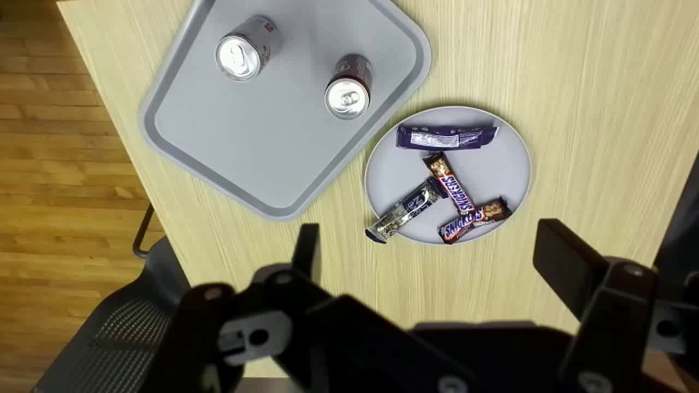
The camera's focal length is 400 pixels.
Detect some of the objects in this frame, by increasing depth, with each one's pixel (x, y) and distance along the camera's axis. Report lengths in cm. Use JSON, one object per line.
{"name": "soda can", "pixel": [242, 54], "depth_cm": 46.8}
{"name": "soda can", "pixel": [347, 96], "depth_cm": 48.7}
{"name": "purple wrapped bar", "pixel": [440, 138], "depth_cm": 59.1}
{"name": "snickers bar", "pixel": [437, 163], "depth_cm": 61.7}
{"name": "gray plate", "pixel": [503, 167], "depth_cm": 63.8}
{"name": "gray tray", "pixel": [270, 142], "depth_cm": 64.7}
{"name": "snickers bar", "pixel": [496, 210], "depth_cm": 65.7}
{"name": "black chair", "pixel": [112, 351], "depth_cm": 111.7}

